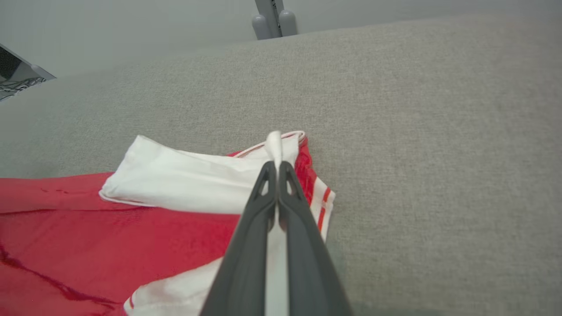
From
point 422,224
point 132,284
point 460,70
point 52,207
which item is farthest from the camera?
point 52,207

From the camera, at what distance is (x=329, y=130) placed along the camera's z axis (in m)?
0.20

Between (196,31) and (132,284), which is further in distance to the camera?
(196,31)

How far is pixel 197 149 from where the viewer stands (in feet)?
0.72

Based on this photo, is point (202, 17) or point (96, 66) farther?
point (96, 66)

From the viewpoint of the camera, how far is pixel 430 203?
0.498 ft

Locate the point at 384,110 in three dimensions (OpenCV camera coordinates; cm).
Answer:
(9.4, -4.1, 19.3)

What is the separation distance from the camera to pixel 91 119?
0.29 m

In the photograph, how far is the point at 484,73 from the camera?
0.19 metres

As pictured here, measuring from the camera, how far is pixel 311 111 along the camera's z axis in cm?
21.0

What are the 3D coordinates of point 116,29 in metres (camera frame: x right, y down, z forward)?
(-0.477, -0.370, 0.605)

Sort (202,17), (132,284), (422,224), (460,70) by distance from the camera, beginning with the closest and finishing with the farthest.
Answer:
(422,224) → (132,284) → (460,70) → (202,17)

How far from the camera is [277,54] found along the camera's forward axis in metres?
0.27

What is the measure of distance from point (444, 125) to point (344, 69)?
0.357 ft

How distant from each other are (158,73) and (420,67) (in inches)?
13.44

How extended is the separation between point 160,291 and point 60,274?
0.430 ft

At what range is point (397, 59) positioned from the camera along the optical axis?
22.0cm

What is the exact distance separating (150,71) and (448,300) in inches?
16.80

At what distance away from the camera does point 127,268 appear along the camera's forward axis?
0.583 feet

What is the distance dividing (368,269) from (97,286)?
0.22 metres

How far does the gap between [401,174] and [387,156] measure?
18 millimetres

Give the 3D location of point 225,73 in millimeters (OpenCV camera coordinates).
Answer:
(-69, -105, 273)
